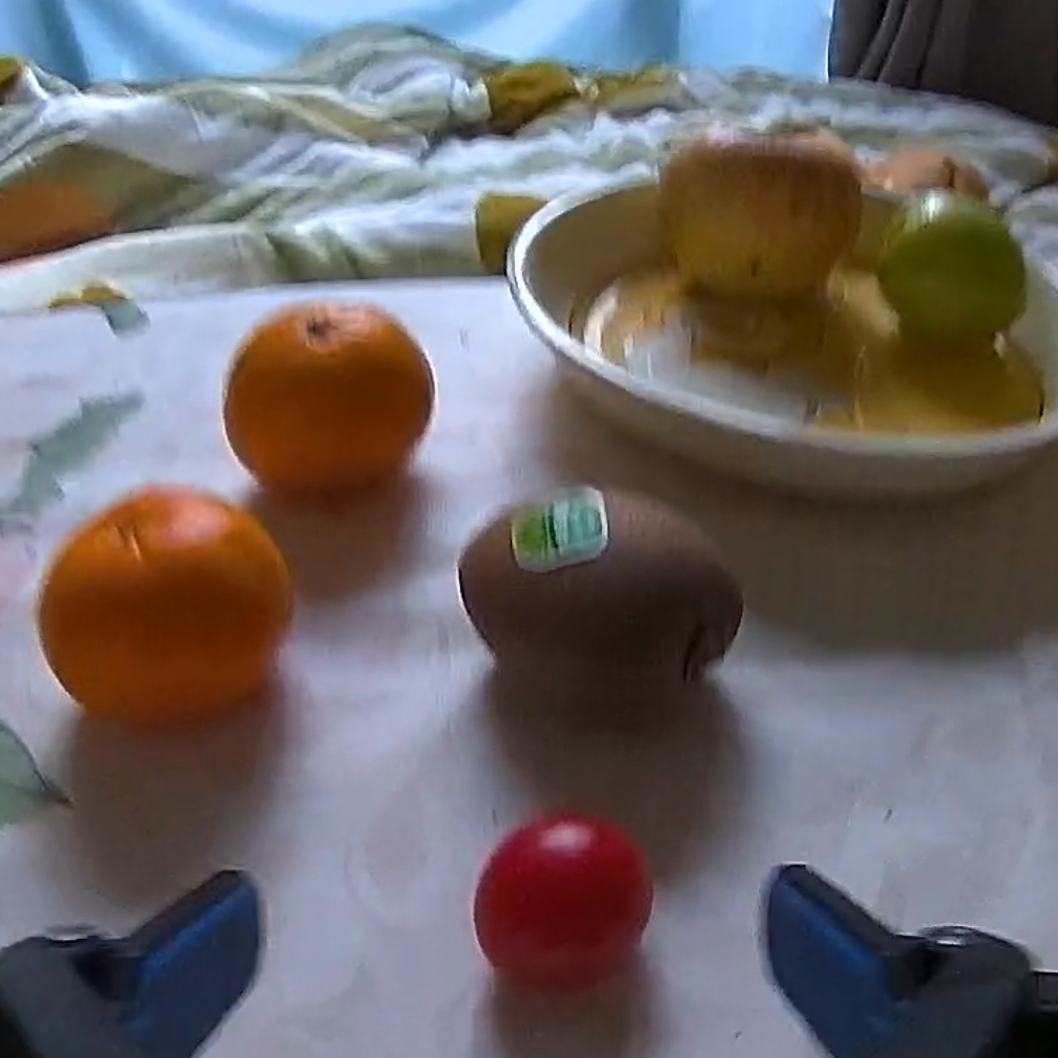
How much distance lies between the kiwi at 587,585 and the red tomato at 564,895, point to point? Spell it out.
sixty-four millimetres

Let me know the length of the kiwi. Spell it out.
sixty millimetres

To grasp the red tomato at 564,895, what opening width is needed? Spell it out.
thirty millimetres

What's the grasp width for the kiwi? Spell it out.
forty millimetres

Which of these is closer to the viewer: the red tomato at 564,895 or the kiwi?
the red tomato

